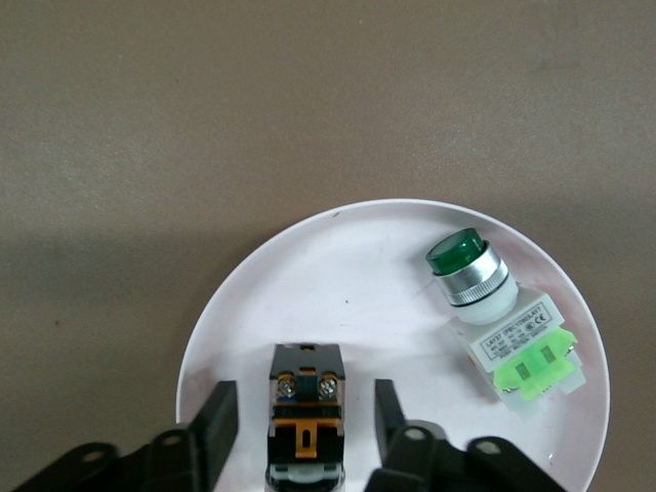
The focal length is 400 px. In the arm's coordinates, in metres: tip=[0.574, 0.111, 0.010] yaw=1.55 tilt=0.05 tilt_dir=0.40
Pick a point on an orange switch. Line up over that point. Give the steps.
Orange switch: pixel (306, 423)
Going straight down, the gripper lands at: (306, 400)
Gap right in the image ≈ 0.000 m
Gap up in the image ≈ -0.001 m
Image right, in the arm's axes = (cos(yaw), sin(yaw)) = (cos(1.55), sin(1.55)) = (0.021, 1.000)
Image up, in the arm's axes = (-sin(yaw), cos(yaw)) = (-1.000, 0.021)
Move = gap right · image right + gap up · image up = 0.000 · (0.021, 1.000) + (-0.001) · (-1.000, 0.021) = (0.001, 0.000) m
Goal = tip + move = (0.574, 0.111) + (0.001, 0.000) = (0.575, 0.111) m
Distance to move = √(0.001² + 0.000²) = 0.001 m
Lined up before the move (within 0.02 m)? 0.001 < 0.02, so yes
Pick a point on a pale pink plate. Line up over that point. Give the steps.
Pale pink plate: pixel (338, 273)
Going straight down, the gripper lands at: (306, 400)
Gap right in the image ≈ 0.015 m
Gap up in the image ≈ 0.050 m
Image right, in the arm's axes = (cos(yaw), sin(yaw)) = (cos(1.55), sin(1.55)) = (0.021, 1.000)
Image up, in the arm's axes = (-sin(yaw), cos(yaw)) = (-1.000, 0.021)
Move = gap right · image right + gap up · image up = 0.015 · (0.021, 1.000) + 0.050 · (-1.000, 0.021) = (-0.050, 0.016) m
Goal = tip + move = (0.574, 0.111) + (-0.050, 0.016) = (0.524, 0.127) m
Distance to move = √((-0.050)² + 0.016²) = 0.052 m
Lined up before the move (within 0.02 m)? 0.052 ≥ 0.02, so no
